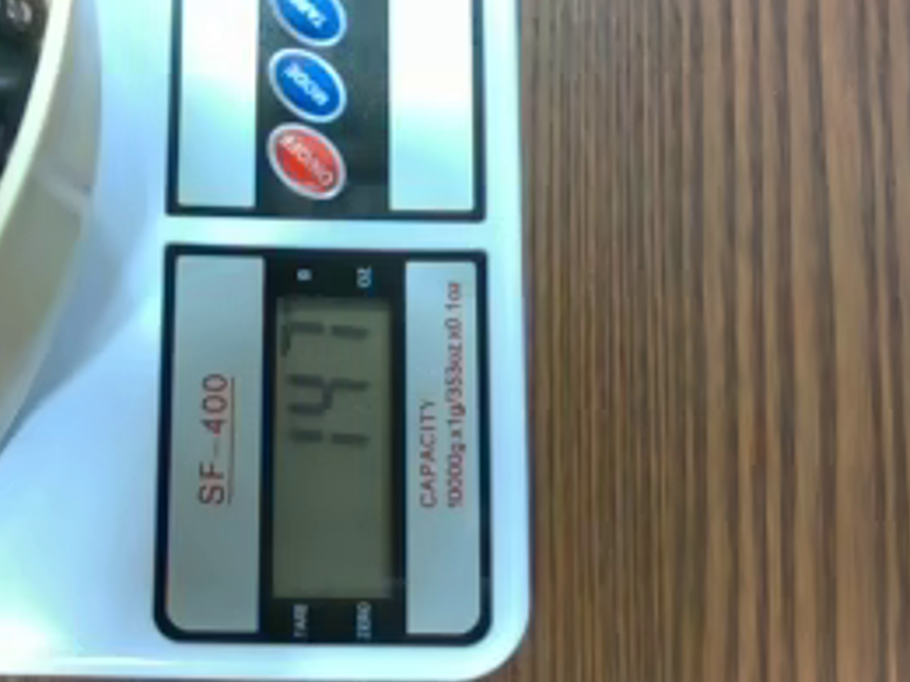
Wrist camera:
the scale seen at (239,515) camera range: 19 centimetres.
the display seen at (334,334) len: 5 centimetres.
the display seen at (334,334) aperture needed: 2 centimetres.
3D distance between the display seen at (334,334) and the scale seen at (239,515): 4 centimetres.
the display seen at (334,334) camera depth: 20 centimetres.
